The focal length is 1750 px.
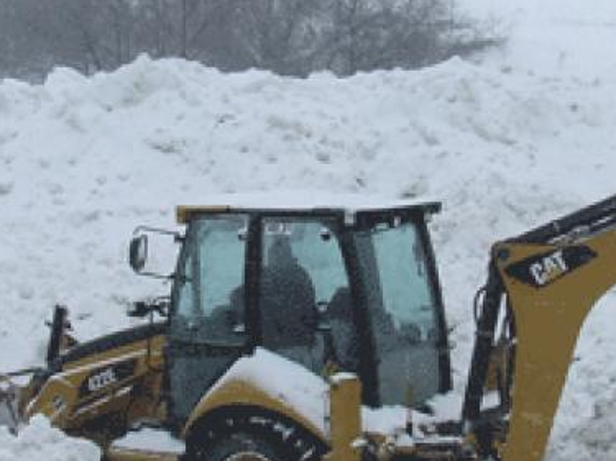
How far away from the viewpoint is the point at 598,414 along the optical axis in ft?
34.4

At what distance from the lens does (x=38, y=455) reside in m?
7.97

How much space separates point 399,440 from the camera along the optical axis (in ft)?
28.1

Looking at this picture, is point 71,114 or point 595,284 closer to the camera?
point 595,284

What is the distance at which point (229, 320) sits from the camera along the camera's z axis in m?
9.37

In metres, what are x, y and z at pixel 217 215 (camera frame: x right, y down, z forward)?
(-0.48, -0.08, 9.37)

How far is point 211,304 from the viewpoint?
944 cm

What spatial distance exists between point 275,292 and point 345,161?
782 centimetres

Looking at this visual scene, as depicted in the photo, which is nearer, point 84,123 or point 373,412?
point 373,412

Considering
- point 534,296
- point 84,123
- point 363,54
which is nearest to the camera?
point 534,296

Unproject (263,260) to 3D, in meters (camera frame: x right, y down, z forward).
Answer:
(-0.23, 0.16, 9.21)

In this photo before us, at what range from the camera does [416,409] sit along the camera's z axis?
30.2 ft

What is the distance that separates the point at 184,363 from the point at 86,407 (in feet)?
2.97

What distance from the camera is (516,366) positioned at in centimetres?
863

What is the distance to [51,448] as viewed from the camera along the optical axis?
8.07 meters

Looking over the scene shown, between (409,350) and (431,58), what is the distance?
18.9 metres

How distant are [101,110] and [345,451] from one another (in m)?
10.3

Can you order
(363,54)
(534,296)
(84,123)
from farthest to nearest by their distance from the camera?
(363,54), (84,123), (534,296)

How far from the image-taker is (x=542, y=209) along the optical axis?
15.7 metres

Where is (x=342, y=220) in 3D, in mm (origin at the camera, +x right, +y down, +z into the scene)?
(177, -49, 8982)

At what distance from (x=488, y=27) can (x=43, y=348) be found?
57.0 ft

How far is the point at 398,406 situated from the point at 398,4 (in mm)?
19742
